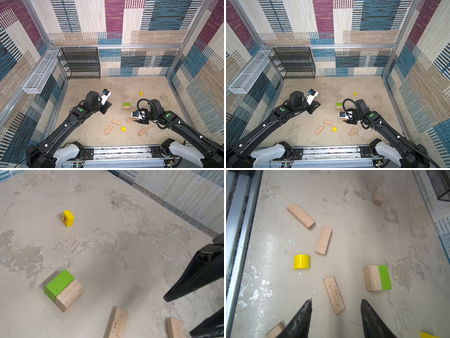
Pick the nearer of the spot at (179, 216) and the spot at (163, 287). The spot at (163, 287)
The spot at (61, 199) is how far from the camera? Approx. 0.541 meters
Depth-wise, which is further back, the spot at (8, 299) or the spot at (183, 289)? The spot at (8, 299)
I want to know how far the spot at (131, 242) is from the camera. Approx. 0.533 meters
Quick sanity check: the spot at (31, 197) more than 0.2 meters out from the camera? Yep
